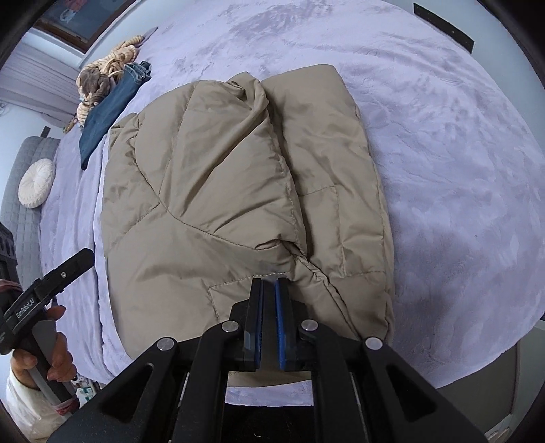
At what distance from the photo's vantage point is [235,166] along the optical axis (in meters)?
0.134

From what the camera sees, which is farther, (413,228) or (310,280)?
(413,228)

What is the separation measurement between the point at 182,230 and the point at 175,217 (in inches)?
0.52

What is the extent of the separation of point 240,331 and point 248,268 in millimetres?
52

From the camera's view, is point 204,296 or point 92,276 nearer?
point 204,296

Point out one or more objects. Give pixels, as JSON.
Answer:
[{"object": "round white cushion", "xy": [35, 182]}]

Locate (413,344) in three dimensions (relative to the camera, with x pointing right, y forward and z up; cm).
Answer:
(12.5, 12.9, -9.4)

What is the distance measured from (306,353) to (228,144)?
133mm

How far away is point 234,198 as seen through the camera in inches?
5.14

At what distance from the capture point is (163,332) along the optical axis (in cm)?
12.8

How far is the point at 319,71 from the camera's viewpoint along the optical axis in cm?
14.4

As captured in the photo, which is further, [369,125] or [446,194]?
[369,125]

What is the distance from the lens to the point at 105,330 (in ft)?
1.075

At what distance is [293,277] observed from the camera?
12.0cm

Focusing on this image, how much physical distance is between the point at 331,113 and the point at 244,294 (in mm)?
140

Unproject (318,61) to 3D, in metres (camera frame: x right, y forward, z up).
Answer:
(0.079, 0.231, 0.259)

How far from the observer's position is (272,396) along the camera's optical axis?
0.162 metres

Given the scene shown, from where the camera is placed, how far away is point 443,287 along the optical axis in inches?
5.03
